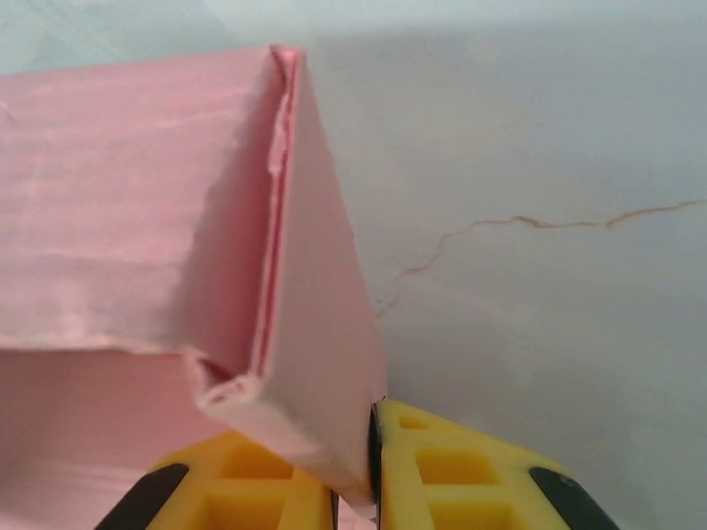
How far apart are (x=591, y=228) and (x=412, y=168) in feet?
0.210

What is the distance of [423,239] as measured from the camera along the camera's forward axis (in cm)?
15.2

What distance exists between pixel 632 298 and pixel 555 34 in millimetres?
98

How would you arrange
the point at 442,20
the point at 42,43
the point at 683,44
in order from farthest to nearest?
the point at 42,43, the point at 442,20, the point at 683,44

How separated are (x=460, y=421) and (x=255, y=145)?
109 mm

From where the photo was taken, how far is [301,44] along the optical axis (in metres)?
0.206

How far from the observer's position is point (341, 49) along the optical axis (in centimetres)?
19.4

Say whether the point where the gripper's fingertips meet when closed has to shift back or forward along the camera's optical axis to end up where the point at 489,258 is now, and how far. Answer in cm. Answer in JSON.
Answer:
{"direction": "forward", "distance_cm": 4.7}

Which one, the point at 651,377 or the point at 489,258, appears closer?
the point at 651,377

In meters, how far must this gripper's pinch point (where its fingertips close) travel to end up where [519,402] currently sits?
0.057

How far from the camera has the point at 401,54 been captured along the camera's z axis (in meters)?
0.179

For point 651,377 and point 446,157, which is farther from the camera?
point 446,157

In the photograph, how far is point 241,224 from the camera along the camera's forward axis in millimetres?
48

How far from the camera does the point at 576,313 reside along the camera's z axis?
126 mm

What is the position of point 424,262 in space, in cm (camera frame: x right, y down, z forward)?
(2.5, -0.1, 14.9)

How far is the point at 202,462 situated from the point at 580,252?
0.117 metres

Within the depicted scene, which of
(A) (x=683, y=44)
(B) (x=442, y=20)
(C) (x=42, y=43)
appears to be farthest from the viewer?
(C) (x=42, y=43)

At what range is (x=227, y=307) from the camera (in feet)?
0.145

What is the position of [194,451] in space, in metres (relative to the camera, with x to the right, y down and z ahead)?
(-0.025, 0.029, 0.068)

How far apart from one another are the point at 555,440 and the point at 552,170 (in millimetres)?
82

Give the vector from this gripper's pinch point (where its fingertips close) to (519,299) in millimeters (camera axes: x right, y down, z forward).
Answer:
(50, -23, 39)

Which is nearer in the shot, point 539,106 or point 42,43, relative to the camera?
point 539,106

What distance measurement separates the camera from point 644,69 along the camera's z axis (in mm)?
137

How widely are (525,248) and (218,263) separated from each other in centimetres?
11.5

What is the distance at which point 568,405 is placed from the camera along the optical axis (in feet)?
0.394

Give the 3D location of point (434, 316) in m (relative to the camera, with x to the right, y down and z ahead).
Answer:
(0.027, 0.017, 0.143)

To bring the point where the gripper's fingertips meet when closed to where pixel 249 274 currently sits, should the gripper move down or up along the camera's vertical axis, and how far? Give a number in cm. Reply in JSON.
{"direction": "up", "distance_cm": 3.3}
